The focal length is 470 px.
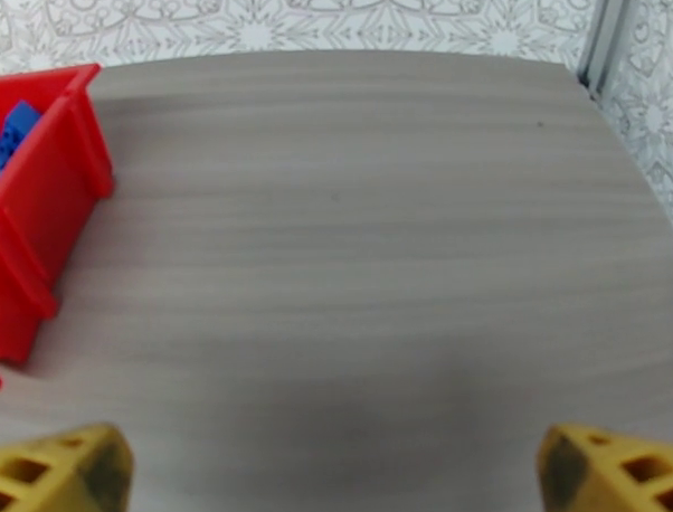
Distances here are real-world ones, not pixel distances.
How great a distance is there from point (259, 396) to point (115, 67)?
1.151 feet

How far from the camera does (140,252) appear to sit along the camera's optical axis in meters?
0.24

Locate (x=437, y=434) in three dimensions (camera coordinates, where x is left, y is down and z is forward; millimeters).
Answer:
(-42, 75, 184)

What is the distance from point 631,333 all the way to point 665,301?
42 millimetres

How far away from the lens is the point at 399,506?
0.16 m

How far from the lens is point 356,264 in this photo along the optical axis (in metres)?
0.24

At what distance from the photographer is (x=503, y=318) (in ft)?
0.72

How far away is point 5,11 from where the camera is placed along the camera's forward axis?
33.3 centimetres

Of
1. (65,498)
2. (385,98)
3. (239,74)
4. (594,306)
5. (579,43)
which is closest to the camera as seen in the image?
(65,498)

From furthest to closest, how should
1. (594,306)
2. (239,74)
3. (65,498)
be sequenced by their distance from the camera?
(239,74)
(594,306)
(65,498)

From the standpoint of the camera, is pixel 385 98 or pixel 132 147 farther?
pixel 385 98

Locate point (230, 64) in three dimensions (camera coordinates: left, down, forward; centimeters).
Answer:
(9.2, -16.4, 37.3)

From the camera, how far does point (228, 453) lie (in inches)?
6.96

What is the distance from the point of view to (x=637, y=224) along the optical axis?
26.2 centimetres

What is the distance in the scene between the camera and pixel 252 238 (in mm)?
249

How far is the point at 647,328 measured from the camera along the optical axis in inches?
8.36

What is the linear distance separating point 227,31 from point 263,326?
1.008 ft

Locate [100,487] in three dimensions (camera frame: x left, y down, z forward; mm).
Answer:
(49, 49, 77)

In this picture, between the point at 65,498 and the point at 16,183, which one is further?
the point at 16,183

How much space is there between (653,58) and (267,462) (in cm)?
43.8

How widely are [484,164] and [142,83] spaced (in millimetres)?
288

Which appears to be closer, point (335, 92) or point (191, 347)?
point (191, 347)

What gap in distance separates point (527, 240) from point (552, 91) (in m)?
0.20
